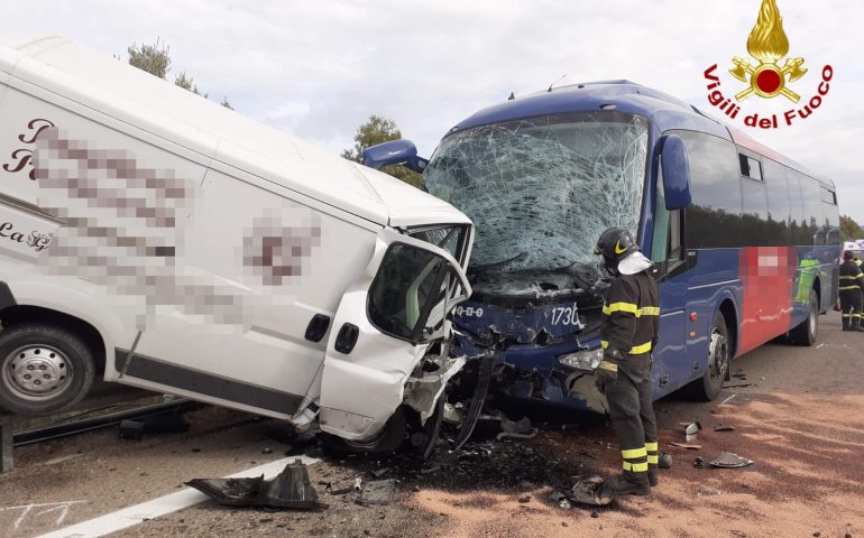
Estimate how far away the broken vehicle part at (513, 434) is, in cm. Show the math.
Endpoints: (496, 436), (537, 433)
Real size ≈ 34.3 cm
Apparent size = sqrt((537 - 496)^2 + (436 - 433)^2) = 41 px
Focal length ≈ 630 px
Depth = focal length * real size / apparent size = 630 * 34.3 / 41 = 527.0 cm
